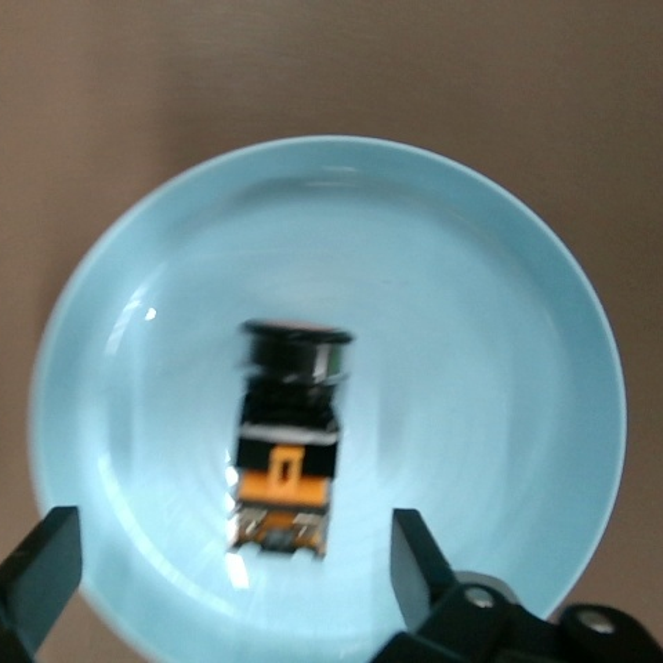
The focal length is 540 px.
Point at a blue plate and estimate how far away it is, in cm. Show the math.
Pixel: (482, 404)
Endpoints: (32, 399), (623, 399)
Size in the image = 623 − 32 = 591 px
Actual size ≈ 18.4 cm
Distance from the camera = focal length × actual size / size in the image = 540 × 18.4 / 591 = 16.8 cm
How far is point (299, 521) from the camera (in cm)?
15.4
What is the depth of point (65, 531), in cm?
13.9
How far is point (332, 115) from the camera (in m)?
0.177
